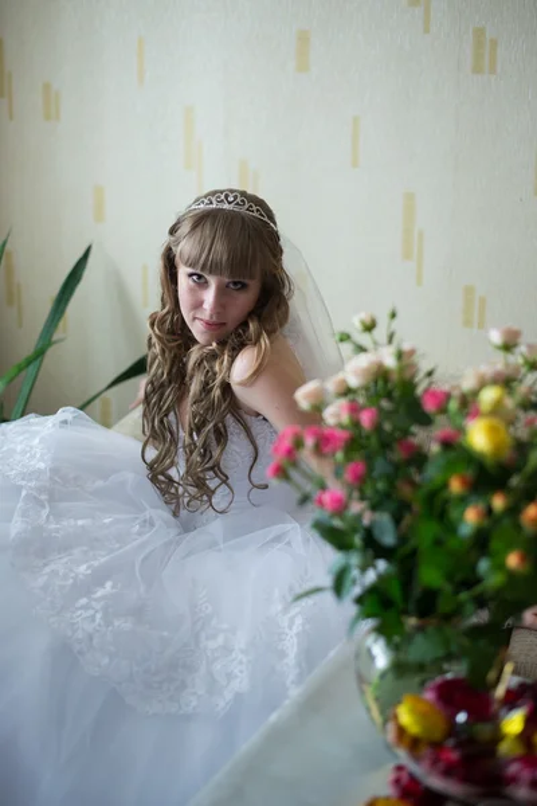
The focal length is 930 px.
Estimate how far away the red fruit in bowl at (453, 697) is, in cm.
93.2
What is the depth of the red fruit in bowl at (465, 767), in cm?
87.2
